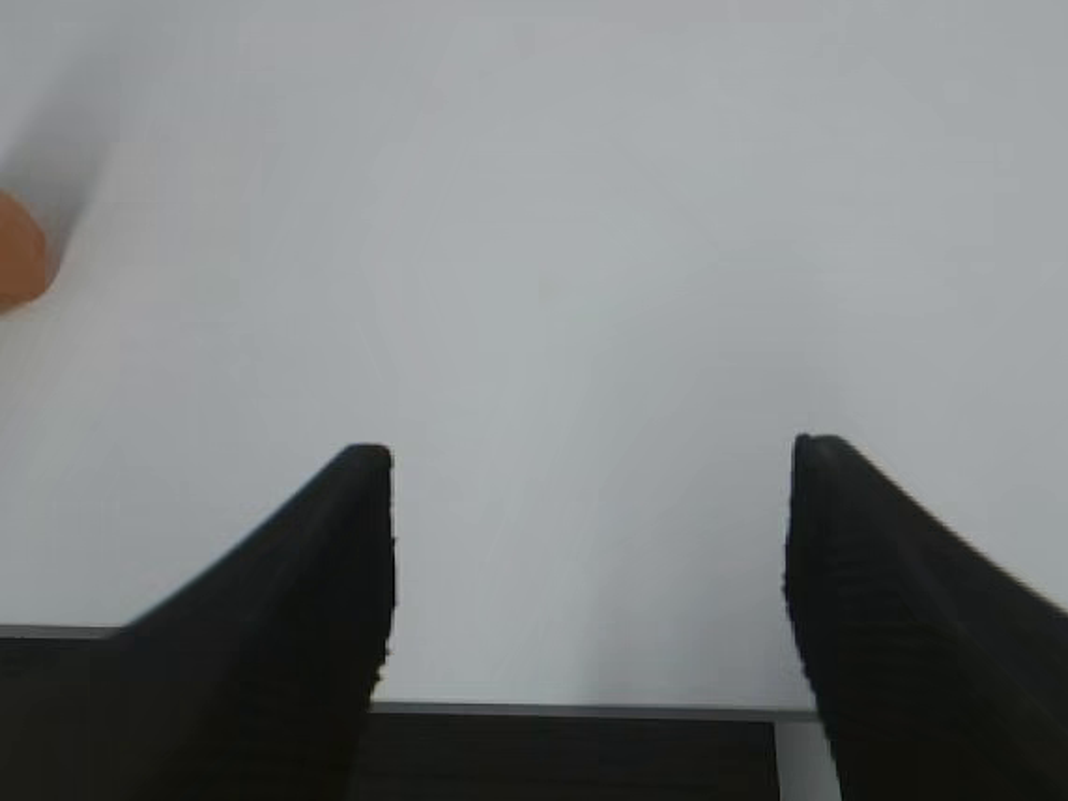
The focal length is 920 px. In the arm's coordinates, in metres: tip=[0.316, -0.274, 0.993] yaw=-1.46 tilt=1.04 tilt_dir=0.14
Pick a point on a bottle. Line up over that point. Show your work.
Bottle: pixel (17, 251)
Where the gripper would land: (615, 785)
Gap right in the image ≈ -0.261 m
Gap up in the image ≈ 0.219 m
Image right, in the arm's axes = (cos(yaw), sin(yaw)) = (cos(-1.46), sin(-1.46)) = (0.111, -0.994)
Image up, in the arm's axes = (-sin(yaw), cos(yaw)) = (0.994, 0.111)
Move = gap right × image right + gap up × image up = -0.261 × (0.111, -0.994) + 0.219 × (0.994, 0.111) = (0.189, 0.284) m
New position = tip + move = (0.316, -0.274) + (0.189, 0.284) = (0.505, 0.010) m
Length of the move = √(0.189² + 0.284²) = 0.341 m
Lined up before the move (within 0.02 m)? 0.341 ≥ 0.02, so no
